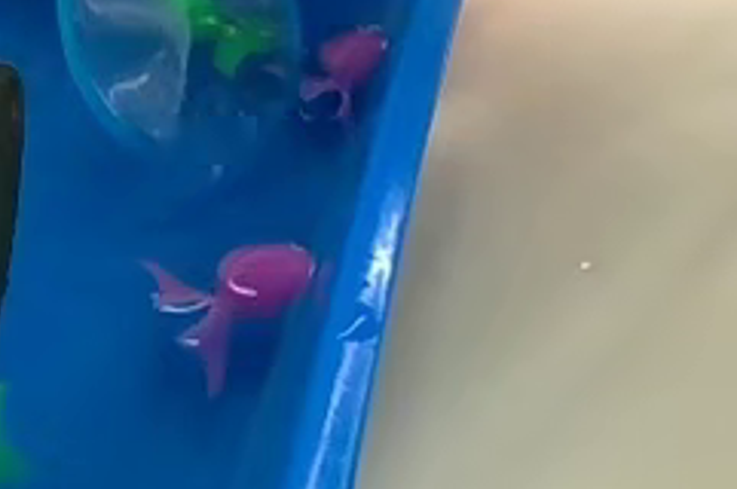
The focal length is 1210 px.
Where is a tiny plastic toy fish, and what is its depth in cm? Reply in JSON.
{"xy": [237, 41], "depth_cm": 30.5}
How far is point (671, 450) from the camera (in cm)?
27.8
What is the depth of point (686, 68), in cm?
41.4
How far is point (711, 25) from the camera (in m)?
0.442
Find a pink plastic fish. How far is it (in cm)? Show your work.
Position in the image: (350, 56)
Edges: (312, 118), (368, 27)
Apparent span = sqrt((368 - 312)**2 + (118 - 27)**2) = 107 px
Physical span ~ 2.8 cm
Distance from the camera = focal length * physical span / apparent span = 1210 * 2.8 / 107 = 31.7 cm
